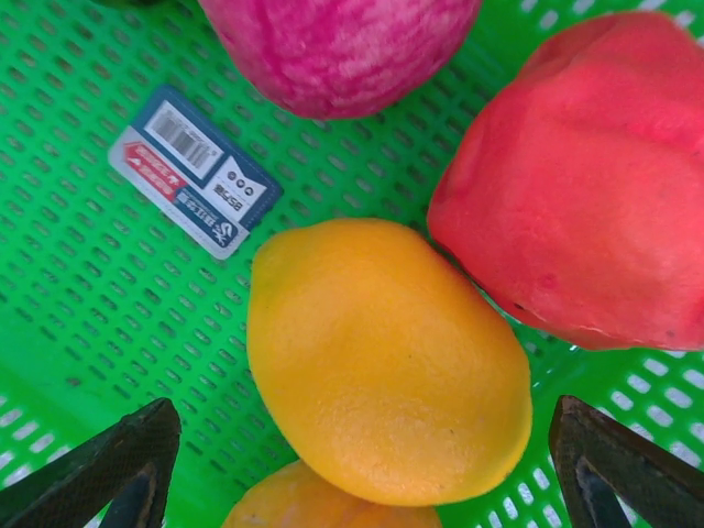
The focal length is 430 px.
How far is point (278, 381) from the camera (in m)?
0.103
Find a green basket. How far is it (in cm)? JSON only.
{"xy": [121, 316], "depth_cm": 16.0}
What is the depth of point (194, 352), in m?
0.160
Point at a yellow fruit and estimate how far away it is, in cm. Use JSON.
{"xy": [392, 376], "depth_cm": 9.4}
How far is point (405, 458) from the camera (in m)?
0.097
